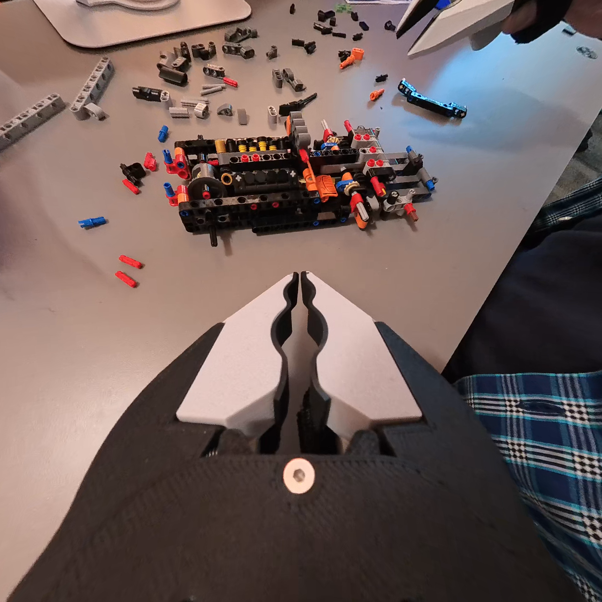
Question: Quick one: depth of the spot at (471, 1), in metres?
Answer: About 0.171 metres

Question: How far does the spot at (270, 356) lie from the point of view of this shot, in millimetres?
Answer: About 80 millimetres

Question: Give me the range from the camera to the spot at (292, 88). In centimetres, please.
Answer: About 28.4 centimetres

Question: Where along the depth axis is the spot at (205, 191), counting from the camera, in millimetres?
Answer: About 183 millimetres

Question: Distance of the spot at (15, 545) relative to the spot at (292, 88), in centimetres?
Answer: About 41.1 centimetres

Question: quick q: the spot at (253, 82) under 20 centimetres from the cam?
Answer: No

